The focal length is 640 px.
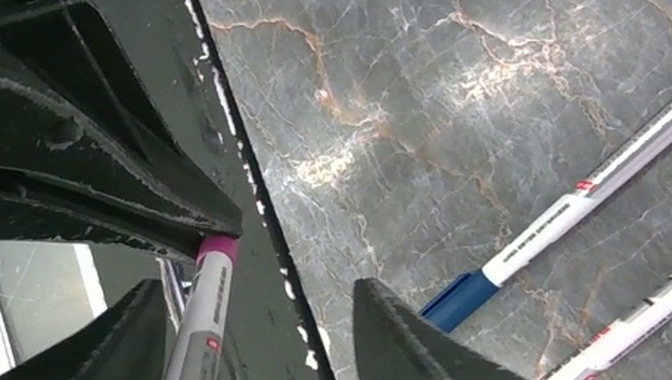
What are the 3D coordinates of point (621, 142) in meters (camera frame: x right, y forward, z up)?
(0.100, 0.237, 0.017)

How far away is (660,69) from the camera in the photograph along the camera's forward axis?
0.764 feet

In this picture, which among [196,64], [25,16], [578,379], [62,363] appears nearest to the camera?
[62,363]

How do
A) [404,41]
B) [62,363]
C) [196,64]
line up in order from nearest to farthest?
[62,363] → [404,41] → [196,64]

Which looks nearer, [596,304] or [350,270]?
[596,304]

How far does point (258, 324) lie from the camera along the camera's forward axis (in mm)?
299

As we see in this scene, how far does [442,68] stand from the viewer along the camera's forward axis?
0.875 feet

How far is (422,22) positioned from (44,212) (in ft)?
0.600

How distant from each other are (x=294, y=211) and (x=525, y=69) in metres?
0.114

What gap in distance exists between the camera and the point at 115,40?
17.3cm

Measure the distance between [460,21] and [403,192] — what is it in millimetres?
72

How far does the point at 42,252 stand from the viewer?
366 millimetres

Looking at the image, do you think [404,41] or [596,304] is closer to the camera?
[596,304]

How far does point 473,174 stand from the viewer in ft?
0.850

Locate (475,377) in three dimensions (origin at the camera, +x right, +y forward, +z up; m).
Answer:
(0.019, 0.089, -0.026)

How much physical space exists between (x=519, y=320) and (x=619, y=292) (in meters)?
0.036

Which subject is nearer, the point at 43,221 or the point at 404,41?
the point at 43,221

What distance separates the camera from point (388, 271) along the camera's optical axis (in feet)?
0.896

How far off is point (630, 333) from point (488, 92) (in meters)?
0.101

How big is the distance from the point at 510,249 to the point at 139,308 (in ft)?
0.531

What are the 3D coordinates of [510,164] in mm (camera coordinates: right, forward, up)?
(66, 253, 9)

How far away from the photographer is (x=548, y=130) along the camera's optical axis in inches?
9.75

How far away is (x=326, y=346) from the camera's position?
11.17 inches
